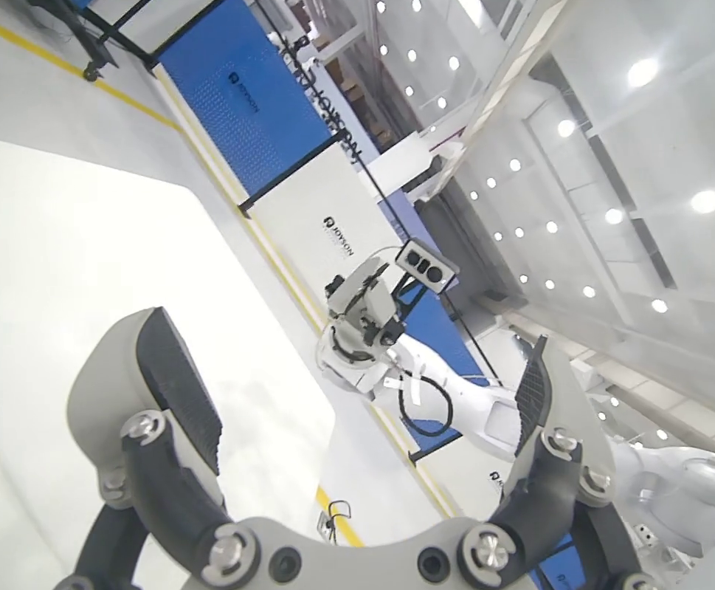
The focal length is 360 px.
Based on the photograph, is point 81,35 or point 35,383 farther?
point 81,35

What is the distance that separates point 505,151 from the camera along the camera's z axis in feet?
18.76

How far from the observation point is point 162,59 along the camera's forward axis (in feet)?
10.00

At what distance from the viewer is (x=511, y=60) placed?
4.25 metres

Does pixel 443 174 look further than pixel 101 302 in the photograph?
Yes

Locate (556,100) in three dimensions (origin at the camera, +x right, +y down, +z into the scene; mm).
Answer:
(2551, -2492, 4506)

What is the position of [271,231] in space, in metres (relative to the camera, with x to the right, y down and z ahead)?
(-0.783, -0.574, 3.266)

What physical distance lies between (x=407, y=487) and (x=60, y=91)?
360.5 centimetres

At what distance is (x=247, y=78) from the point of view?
3000mm

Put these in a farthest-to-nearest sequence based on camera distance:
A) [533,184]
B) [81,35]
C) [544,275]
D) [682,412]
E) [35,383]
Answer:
[544,275] → [533,184] → [682,412] → [81,35] → [35,383]

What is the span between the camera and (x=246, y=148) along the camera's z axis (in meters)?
3.12

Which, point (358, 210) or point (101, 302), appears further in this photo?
point (358, 210)

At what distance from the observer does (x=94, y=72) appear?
6.731 feet

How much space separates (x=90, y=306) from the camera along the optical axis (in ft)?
1.18

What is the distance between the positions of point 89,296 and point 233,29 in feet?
11.28

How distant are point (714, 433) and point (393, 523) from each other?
14.705 feet

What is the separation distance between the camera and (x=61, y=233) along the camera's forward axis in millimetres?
380

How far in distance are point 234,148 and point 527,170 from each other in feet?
14.55

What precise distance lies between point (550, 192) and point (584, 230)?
0.75m

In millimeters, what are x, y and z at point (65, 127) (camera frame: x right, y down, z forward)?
(-1367, -785, 1648)

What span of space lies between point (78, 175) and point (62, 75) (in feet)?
6.85

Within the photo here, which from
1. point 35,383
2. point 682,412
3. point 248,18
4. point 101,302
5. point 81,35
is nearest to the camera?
point 35,383

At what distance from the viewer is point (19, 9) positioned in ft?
5.88
